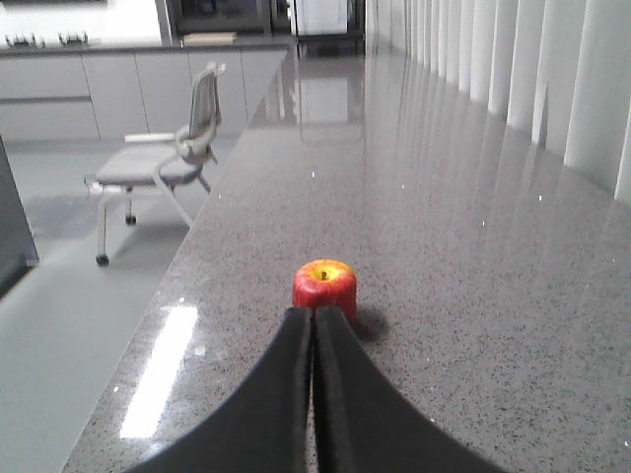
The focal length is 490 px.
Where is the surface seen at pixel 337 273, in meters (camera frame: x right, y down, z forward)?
(0.022, 0.053, 0.481)

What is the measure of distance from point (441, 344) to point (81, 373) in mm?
1546

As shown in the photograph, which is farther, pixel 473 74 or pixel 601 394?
pixel 473 74

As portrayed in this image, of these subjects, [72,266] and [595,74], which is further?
[72,266]

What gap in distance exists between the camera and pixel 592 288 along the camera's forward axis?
1.798 ft

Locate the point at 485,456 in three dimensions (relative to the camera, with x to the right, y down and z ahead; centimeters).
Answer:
(12.4, 17.3, 35.9)

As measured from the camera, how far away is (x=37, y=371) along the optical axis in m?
1.674

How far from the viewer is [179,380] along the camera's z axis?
0.443 m

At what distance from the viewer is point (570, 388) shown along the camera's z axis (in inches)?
16.41

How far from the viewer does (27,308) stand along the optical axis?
6.597 feet

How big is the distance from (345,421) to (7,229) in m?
2.490

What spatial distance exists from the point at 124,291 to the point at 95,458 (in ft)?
6.091

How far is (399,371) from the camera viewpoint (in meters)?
0.442

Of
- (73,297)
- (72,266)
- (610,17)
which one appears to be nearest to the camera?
(610,17)

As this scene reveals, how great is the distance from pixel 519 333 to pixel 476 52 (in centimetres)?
109.8

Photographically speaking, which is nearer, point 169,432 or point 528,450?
point 528,450

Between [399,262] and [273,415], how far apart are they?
1.817 ft

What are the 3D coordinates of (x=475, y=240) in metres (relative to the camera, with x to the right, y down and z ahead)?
(0.216, 0.028, 0.661)

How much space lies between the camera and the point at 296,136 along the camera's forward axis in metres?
1.183

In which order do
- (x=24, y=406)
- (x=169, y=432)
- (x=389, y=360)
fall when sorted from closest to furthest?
(x=169, y=432), (x=389, y=360), (x=24, y=406)

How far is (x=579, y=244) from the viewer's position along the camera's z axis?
63.8 cm

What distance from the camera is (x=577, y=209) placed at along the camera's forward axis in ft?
2.406

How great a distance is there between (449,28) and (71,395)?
5.657 feet
